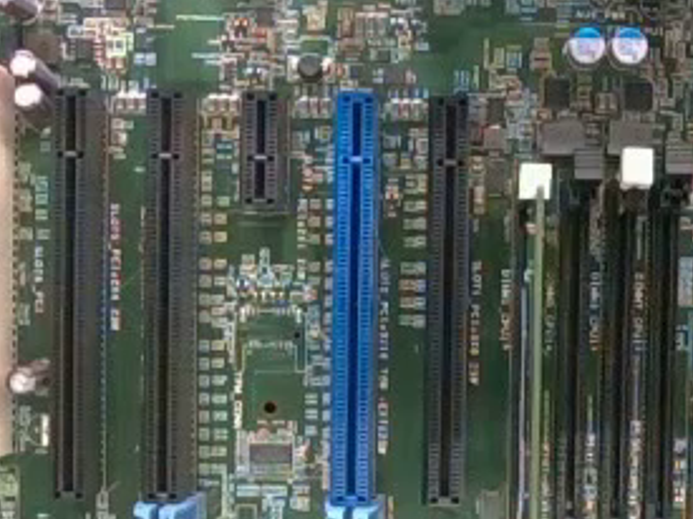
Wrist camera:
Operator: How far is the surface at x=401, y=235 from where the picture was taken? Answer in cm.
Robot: about 22.9 cm
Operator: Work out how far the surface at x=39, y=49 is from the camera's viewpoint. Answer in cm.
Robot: about 23.8 cm
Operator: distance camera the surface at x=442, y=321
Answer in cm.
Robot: about 22.4 cm
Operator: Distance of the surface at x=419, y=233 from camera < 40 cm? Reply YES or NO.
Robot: YES
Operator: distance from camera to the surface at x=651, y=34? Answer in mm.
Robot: about 223 mm
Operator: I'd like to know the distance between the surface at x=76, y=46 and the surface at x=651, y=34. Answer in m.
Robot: about 0.130 m
